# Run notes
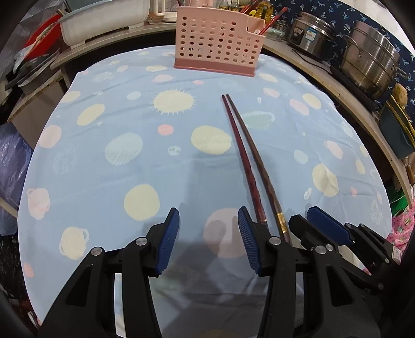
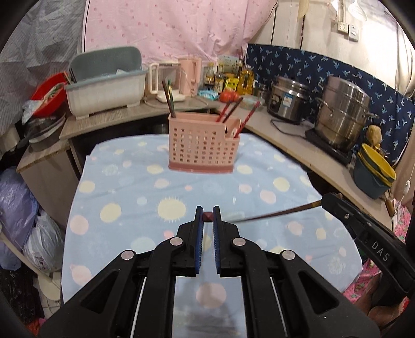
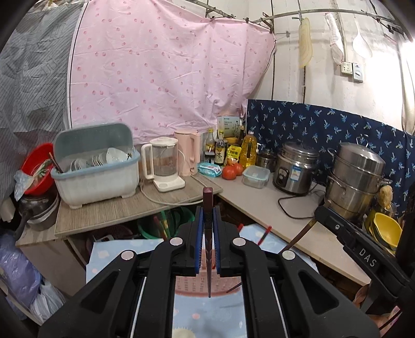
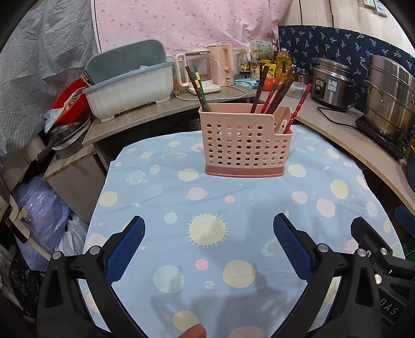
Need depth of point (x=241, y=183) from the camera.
Looks like 33.6 centimeters.
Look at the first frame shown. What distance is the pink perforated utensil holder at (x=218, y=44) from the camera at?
Close to 25.0 centimeters.
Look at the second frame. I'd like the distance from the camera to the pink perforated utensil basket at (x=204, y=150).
Looks like 40.9 centimeters.
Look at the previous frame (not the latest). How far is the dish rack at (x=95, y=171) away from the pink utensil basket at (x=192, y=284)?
Looks like 50.1 centimeters.
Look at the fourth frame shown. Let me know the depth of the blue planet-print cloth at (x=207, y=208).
It's roughly 29.3 centimeters from the lens.
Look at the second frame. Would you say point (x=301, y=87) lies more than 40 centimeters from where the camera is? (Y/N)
Y
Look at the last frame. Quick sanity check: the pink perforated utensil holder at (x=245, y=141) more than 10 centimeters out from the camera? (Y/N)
Y
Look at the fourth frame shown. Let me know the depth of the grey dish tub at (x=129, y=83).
Looks like 51.5 centimeters.
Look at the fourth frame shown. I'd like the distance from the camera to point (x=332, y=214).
Roughly 24.0 centimeters.
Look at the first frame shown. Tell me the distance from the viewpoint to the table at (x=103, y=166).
Maybe 15.1 centimeters.
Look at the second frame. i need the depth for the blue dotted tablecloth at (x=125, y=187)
Its depth is about 35.9 centimeters.
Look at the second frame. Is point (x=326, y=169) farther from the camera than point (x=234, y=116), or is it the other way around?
It's point (x=234, y=116).
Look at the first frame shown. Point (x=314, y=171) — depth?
Approximately 18.2 centimeters.
